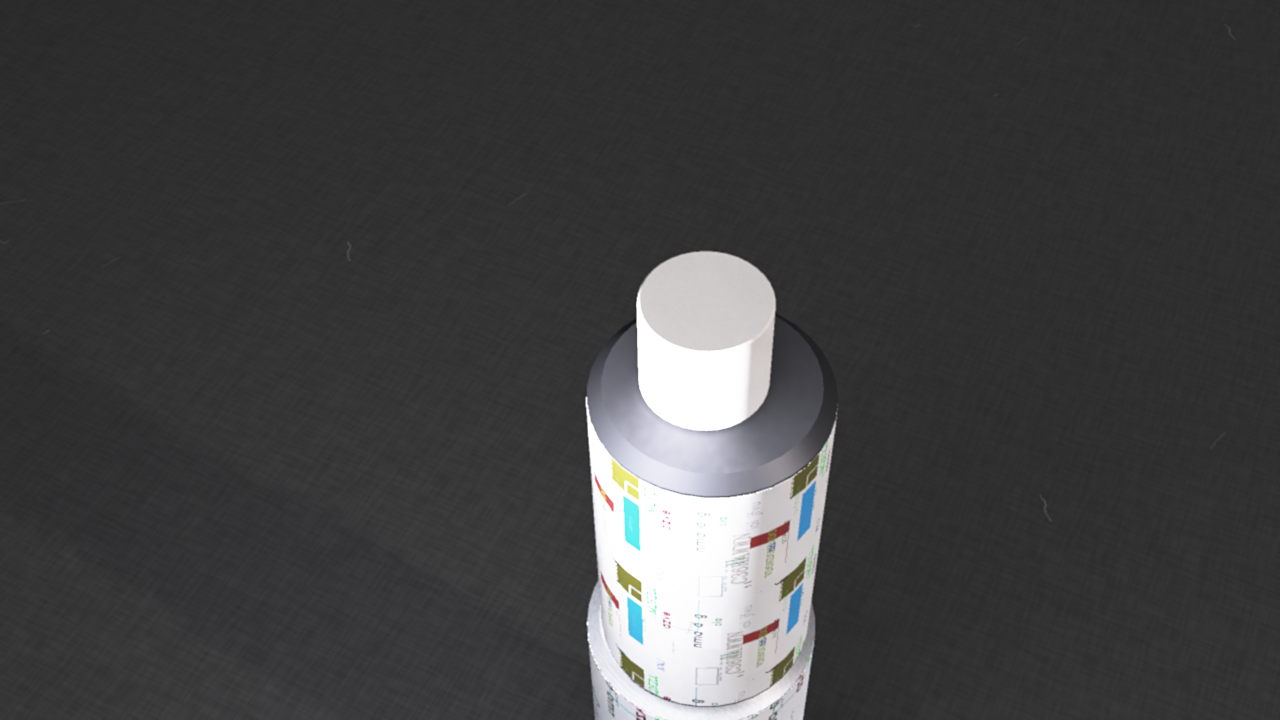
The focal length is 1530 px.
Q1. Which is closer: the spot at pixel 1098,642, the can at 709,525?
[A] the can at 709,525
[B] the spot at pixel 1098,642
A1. [A]

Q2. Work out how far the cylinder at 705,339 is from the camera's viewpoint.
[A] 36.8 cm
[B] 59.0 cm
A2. [A]

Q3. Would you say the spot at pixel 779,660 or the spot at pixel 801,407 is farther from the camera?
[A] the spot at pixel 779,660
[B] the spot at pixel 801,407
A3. [A]

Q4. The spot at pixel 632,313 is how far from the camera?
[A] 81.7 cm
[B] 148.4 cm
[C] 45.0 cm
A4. [A]

